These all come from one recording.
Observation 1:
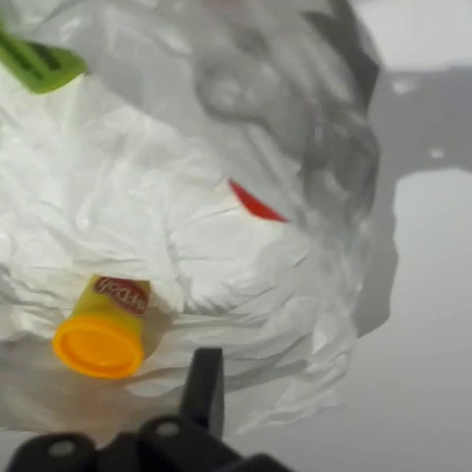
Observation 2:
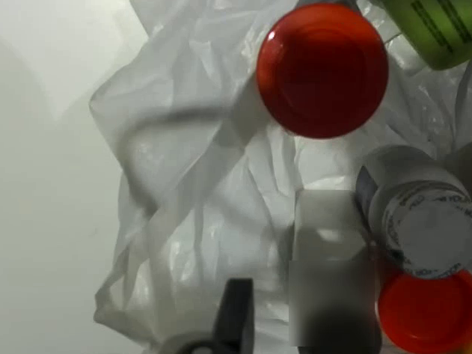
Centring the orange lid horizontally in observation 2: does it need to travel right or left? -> left
